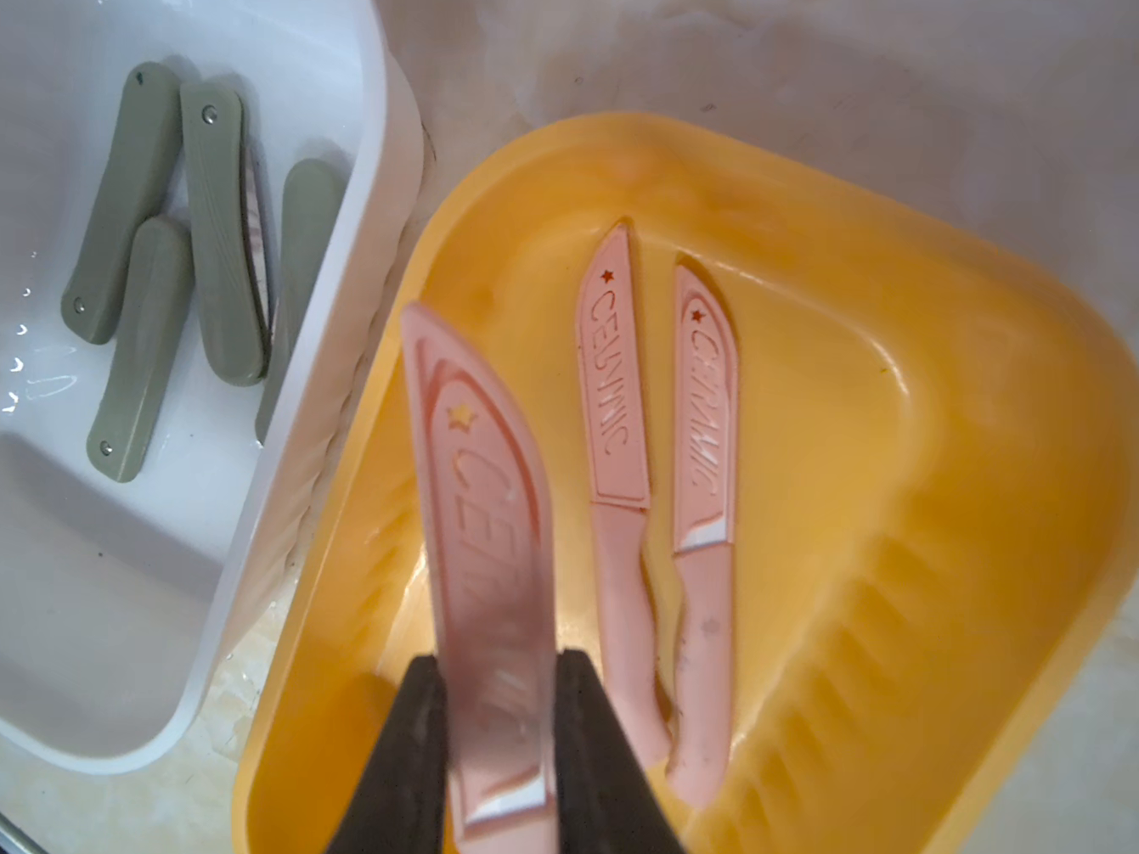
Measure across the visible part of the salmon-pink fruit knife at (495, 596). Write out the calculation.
True size ≈ 2.0 cm
Edge pixels: (431, 603), (554, 591)
Size in pixels = √((554 − 431)² + (603 − 591)²) = 124 px
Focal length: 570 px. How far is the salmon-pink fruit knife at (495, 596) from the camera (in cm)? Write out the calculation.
Distance = focal length × true size ÷ size in pixels = 570 × 2.0 ÷ 124 = 9.2 cm
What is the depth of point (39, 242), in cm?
23.2
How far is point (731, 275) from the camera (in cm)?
18.4
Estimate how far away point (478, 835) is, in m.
0.094
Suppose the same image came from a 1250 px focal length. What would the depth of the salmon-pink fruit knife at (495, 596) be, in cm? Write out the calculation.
Distance = focal length × true size ÷ size in pixels = 1250 × 2.0 ÷ 124 = 20.2 cm
